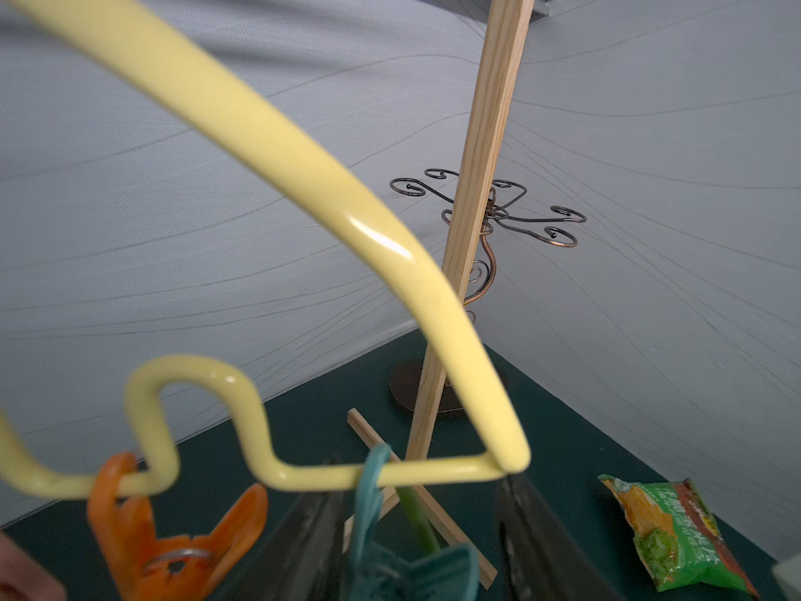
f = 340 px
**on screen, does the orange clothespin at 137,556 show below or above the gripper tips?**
In the image, the orange clothespin at 137,556 is below the gripper tips.

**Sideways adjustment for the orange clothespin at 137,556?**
About 7.6 cm to the left.

